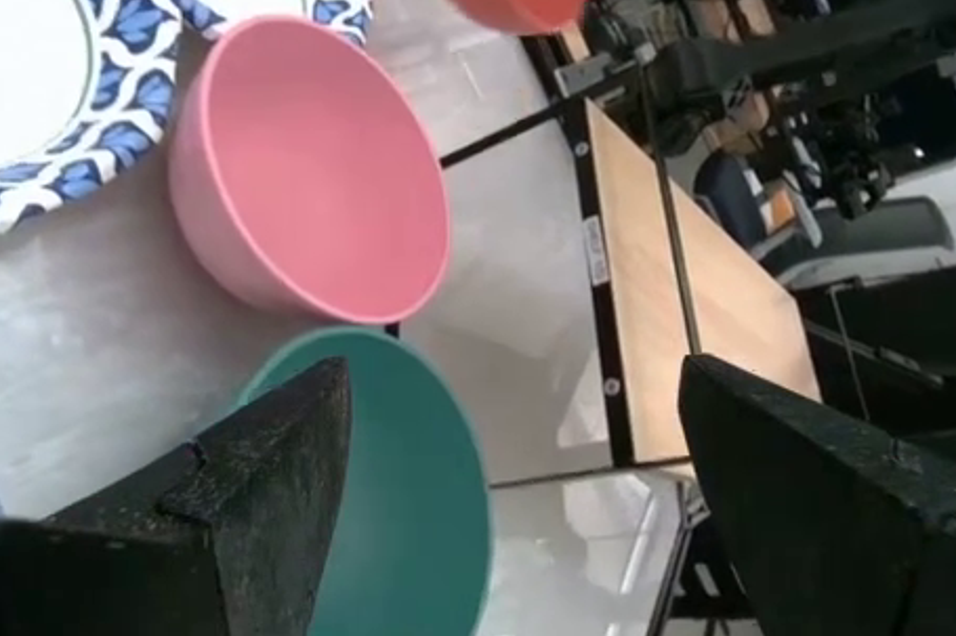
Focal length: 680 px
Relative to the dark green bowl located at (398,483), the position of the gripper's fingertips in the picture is higher.
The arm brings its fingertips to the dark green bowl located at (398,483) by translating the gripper 4.1 cm left, 16.7 cm down and 19.4 cm forward.
